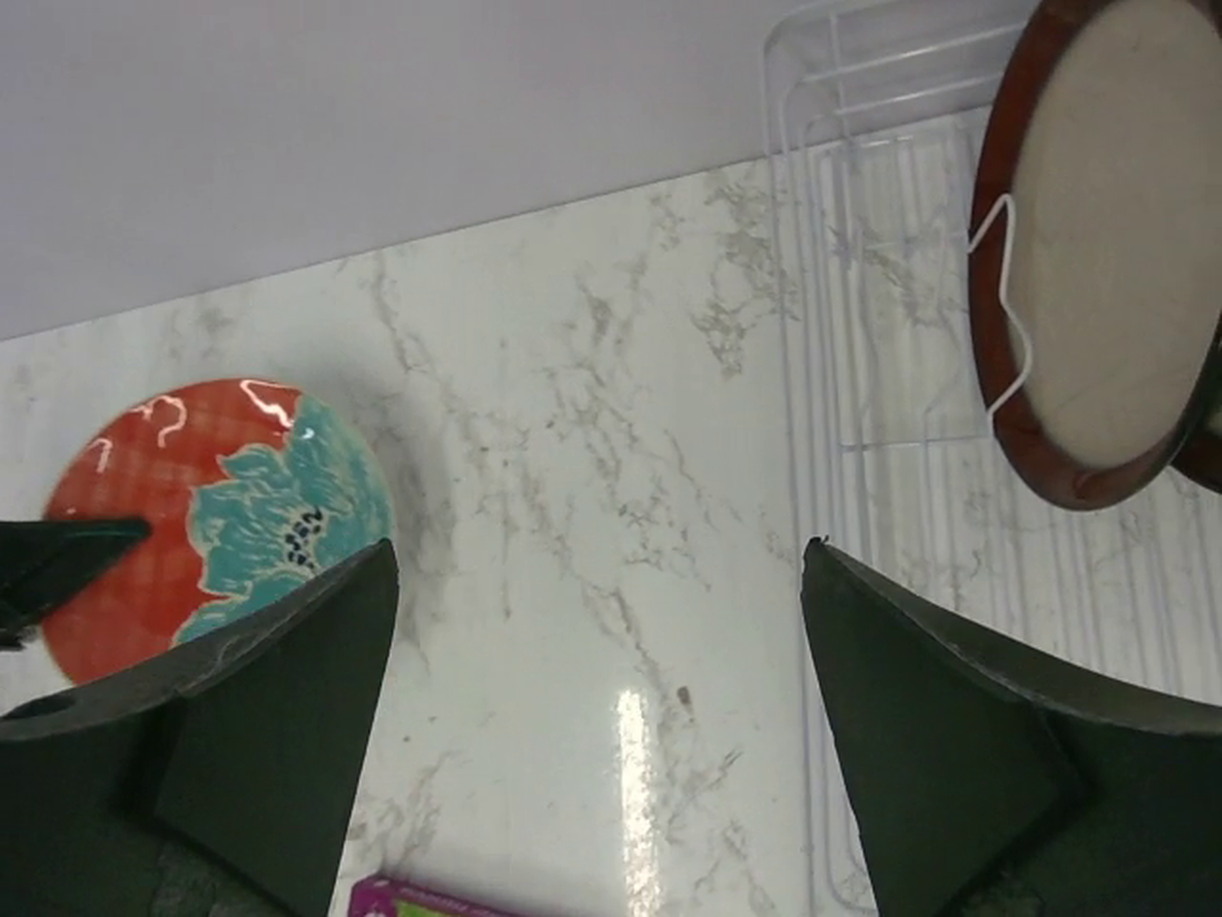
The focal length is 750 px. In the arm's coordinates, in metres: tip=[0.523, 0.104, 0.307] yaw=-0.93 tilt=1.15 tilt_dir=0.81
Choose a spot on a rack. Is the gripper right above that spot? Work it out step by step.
Rack: at (881, 86)
Going straight down, the gripper lands at: (787, 621)
Gap right in the image ≈ 0.075 m
Gap up in the image ≈ 0.278 m
Image right, in the arm's axes = (cos(yaw), sin(yaw)) = (cos(-0.93), sin(-0.93)) = (0.598, -0.802)
Image up, in the arm's axes = (-sin(yaw), cos(yaw)) = (0.802, 0.598)
Move = gap right × image right + gap up × image up = 0.075 × (0.598, -0.802) + 0.278 × (0.802, 0.598) = (0.268, 0.106) m
Target = tip + move = (0.523, 0.104) + (0.268, 0.106) = (0.791, 0.210) m
Distance to move = √(0.268² + 0.106²) = 0.288 m
Lined up (within 0.02 m)? 0.288 ≥ 0.02, so no
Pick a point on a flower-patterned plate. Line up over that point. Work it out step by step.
Flower-patterned plate: at (256, 488)
Going straight down, the gripper lands at: (787, 621)
Gap right in the image ≈ -0.324 m
Gap up in the image ≈ 0.087 m
Image right, in the arm's axes = (cos(yaw), sin(yaw)) = (cos(-0.93), sin(-0.93)) = (0.598, -0.802)
Image up, in the arm's axes = (-sin(yaw), cos(yaw)) = (0.802, 0.598)
Move = gap right × image right + gap up × image up = -0.324 × (0.598, -0.802) + 0.087 × (0.802, 0.598) = (-0.124, 0.312) m
Target = tip + move = (0.523, 0.104) + (-0.124, 0.312) = (0.399, 0.416) m
Distance to move = √((-0.124)² + 0.312²) = 0.336 m
Lined up before the move (within 0.02 m)? 0.336 ≥ 0.02, so no
